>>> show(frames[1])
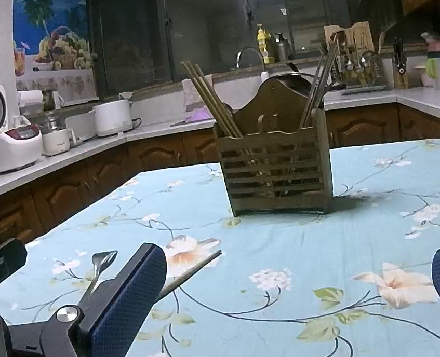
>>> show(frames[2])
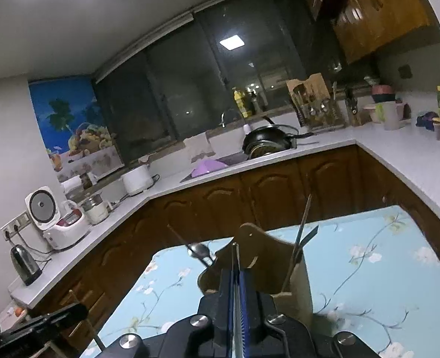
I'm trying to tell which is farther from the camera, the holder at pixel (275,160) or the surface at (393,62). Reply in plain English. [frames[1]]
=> It would be the surface at (393,62).
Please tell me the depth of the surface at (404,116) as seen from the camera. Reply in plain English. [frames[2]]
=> Estimated at 1.08m.
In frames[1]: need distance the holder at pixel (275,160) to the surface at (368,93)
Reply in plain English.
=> I'd say 1.27m.
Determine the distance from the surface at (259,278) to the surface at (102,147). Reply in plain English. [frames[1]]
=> They're about 1.35m apart.
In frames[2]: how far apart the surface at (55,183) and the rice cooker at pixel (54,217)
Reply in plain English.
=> Close to 0.27m.
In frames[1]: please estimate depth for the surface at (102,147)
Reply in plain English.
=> About 1.47m.
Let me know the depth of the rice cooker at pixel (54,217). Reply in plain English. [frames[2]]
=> Roughly 1.13m from the viewpoint.
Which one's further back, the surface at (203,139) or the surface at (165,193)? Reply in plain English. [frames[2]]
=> The surface at (203,139) sits farther back.
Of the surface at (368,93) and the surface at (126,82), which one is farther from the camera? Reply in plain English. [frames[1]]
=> My answer is the surface at (126,82).
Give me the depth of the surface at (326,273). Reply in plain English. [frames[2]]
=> About 0.36m.
